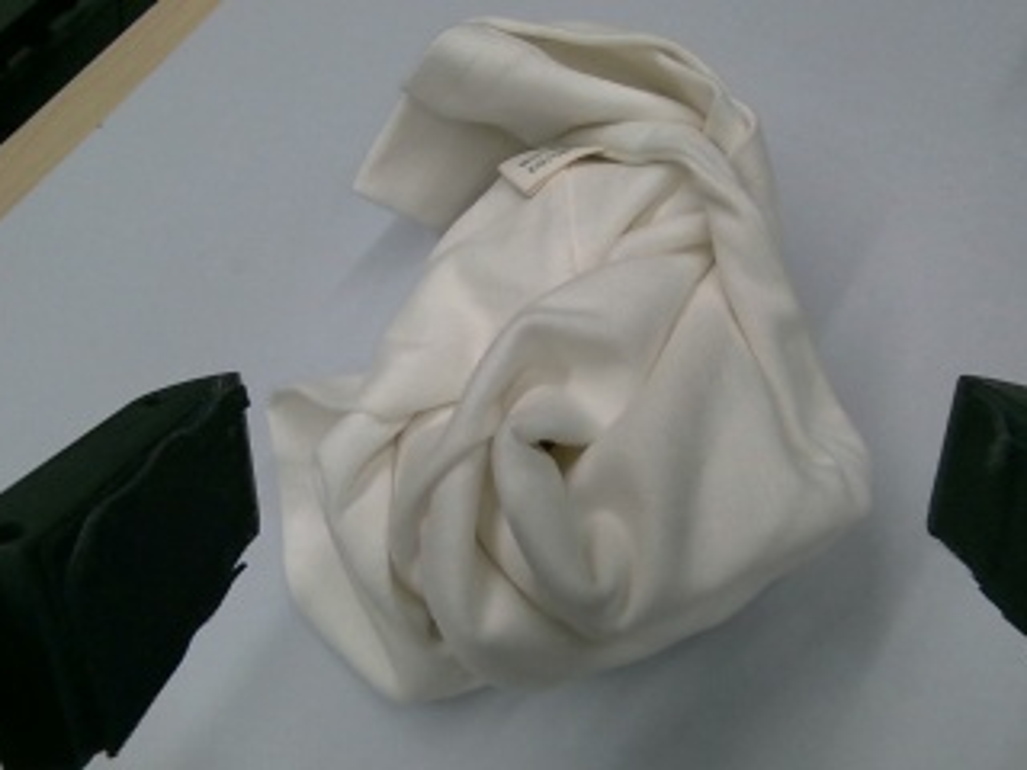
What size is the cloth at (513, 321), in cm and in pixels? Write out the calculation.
Real size ≈ 15.4 cm
Edges: (426, 51), (623, 662)
Size in pixels = sqrt((623 - 426)^2 + (662 - 51)^2) = 642 px
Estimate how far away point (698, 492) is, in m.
0.133
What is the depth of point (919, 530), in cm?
16.3
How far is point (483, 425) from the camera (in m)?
0.132
